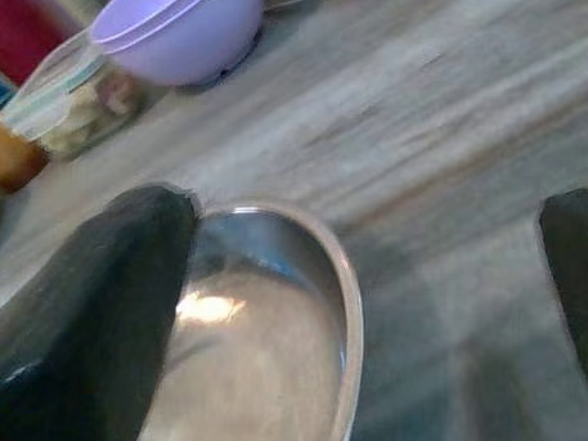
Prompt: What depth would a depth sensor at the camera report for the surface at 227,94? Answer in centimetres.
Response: 33.5 cm

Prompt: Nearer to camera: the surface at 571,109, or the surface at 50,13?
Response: The surface at 571,109

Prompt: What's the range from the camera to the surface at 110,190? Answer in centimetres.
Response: 34.8 cm

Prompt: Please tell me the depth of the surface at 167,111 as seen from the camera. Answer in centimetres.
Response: 37.2 cm

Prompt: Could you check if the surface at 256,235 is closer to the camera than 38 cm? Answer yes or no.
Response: Yes

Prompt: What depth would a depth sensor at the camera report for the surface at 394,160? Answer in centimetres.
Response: 19.6 cm

